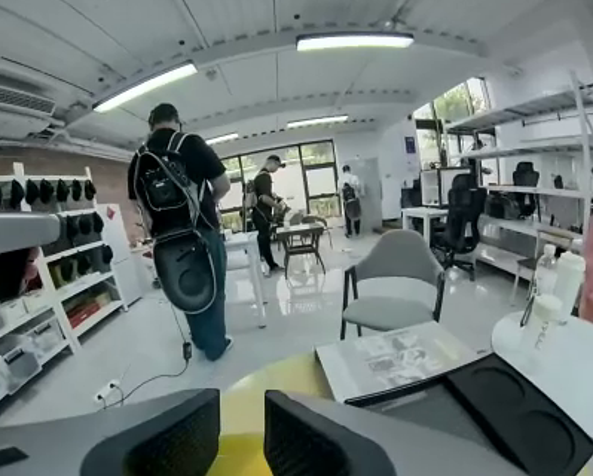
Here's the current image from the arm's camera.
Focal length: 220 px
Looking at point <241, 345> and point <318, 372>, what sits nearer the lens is point <318, 372>.
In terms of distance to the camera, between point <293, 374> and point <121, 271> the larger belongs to point <121, 271>.
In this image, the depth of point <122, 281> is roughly 2.51 m.
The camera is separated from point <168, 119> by 1.16 m.
